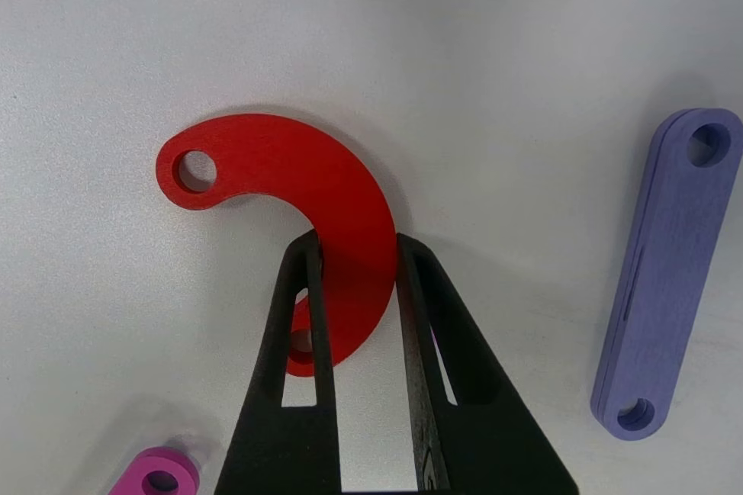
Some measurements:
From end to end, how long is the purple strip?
About 87 millimeters
